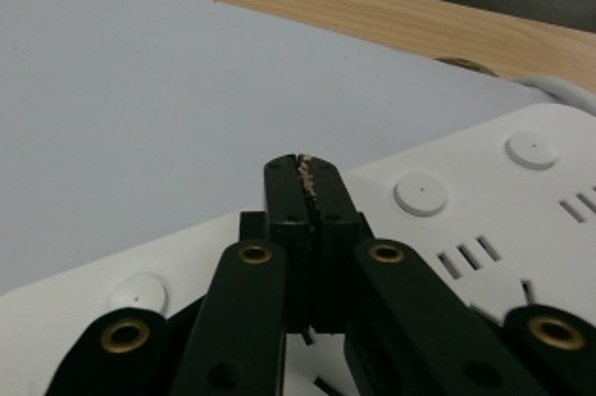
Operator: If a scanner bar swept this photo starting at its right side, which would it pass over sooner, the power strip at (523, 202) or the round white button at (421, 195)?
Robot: The power strip
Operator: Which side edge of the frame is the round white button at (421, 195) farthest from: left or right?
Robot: Left
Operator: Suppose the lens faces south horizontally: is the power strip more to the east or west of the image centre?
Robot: West
